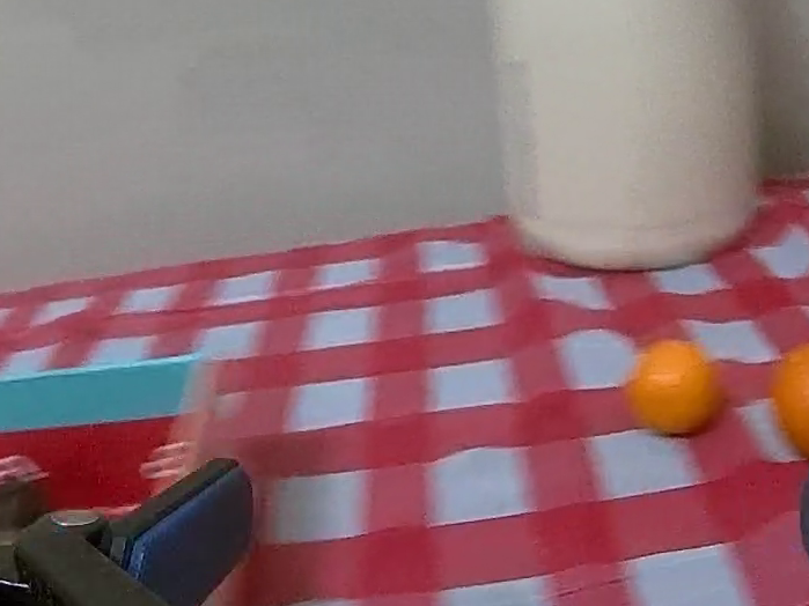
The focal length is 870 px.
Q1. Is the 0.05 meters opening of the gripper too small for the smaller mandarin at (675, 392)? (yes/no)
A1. no

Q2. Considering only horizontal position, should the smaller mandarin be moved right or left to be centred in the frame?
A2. left

